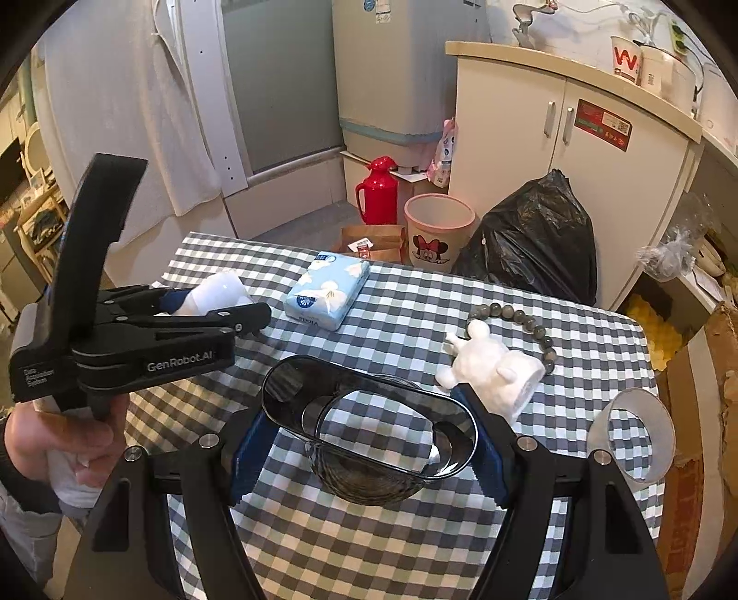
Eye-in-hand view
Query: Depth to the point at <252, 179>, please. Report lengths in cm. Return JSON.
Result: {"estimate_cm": 107.1}
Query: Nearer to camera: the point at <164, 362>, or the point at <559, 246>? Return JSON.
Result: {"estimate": "point at <164, 362>"}
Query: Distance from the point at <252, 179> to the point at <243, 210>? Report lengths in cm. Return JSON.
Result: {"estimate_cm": 14.6}
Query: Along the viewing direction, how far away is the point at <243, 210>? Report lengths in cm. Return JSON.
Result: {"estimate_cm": 113.4}
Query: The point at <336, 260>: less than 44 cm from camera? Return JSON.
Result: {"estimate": true}
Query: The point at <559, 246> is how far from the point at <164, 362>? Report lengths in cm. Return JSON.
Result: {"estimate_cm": 73.5}
